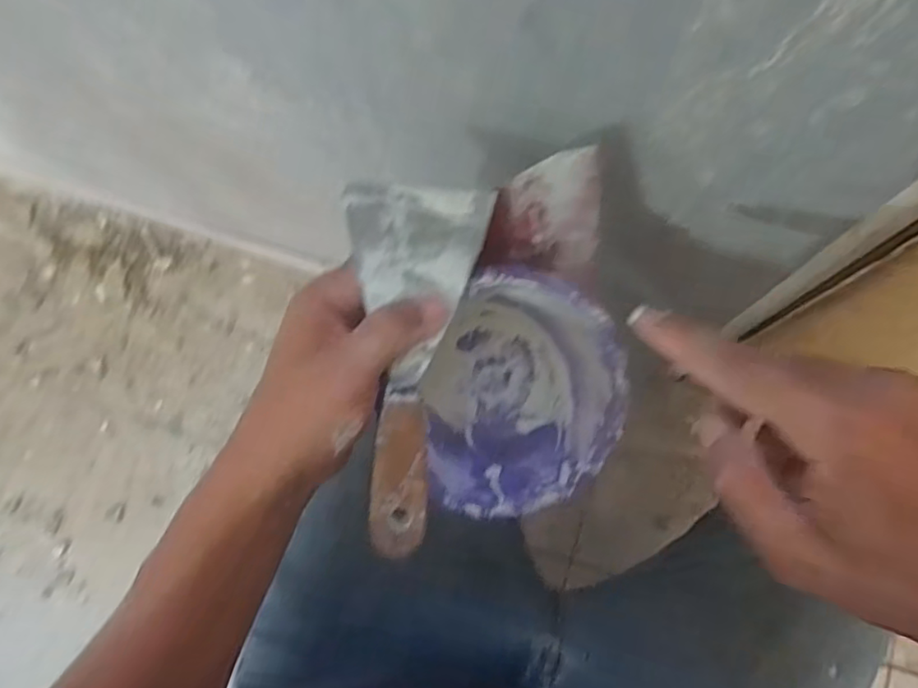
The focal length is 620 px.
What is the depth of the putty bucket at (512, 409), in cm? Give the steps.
Edges: (521, 266), (521, 518)
Physical size ≈ 14.3 cm
Size in the image = 518 − 266 = 252 px
Distance from the camera = focal length × physical size ÷ size in the image = 620 × 14.3 ÷ 252 = 35.2 cm
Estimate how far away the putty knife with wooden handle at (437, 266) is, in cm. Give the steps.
Edges: (420, 188), (392, 558)
Physical size ≈ 17.7 cm
Size in the image = √((420 − 392)² + (558 − 188)²) = 371 px
Distance from the camera = focal length × physical size ÷ size in the image = 620 × 17.7 ÷ 371 = 29.6 cm
